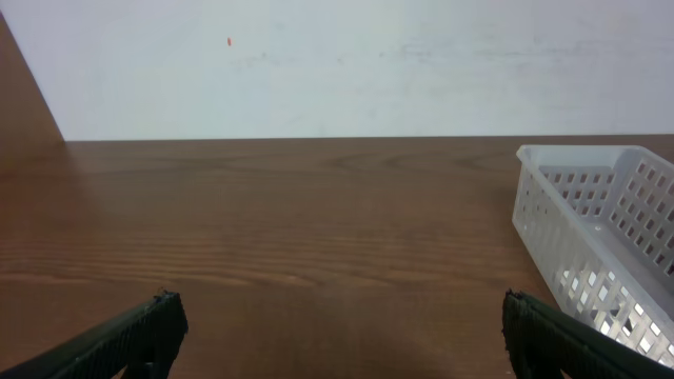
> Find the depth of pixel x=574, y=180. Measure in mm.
363 millimeters.
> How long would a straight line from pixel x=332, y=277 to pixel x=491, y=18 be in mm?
438 millimeters.
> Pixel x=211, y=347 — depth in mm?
267 millimeters.
